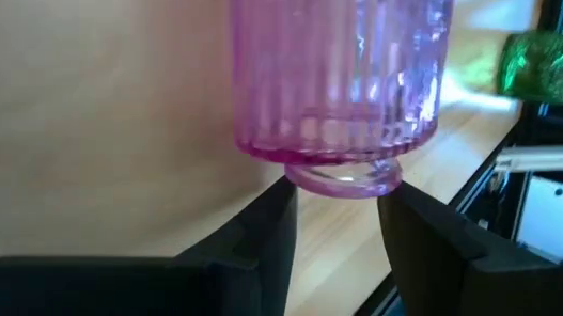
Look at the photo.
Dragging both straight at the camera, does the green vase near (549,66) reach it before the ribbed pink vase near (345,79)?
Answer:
No
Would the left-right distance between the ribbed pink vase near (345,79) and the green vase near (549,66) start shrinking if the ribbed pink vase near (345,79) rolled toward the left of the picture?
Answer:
No
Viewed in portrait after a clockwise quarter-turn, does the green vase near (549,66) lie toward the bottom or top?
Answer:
Bottom
